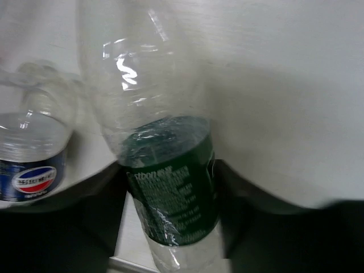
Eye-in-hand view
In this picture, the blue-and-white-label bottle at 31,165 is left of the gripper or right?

left

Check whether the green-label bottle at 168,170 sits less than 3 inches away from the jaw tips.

yes

